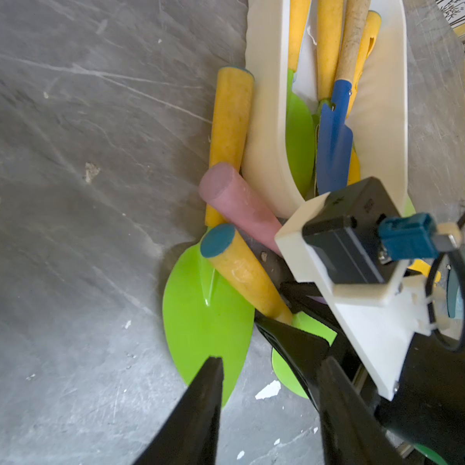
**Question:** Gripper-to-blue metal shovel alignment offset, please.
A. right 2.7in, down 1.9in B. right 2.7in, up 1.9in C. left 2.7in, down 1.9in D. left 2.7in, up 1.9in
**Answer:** B

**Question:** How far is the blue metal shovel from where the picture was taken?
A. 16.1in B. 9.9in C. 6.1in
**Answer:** B

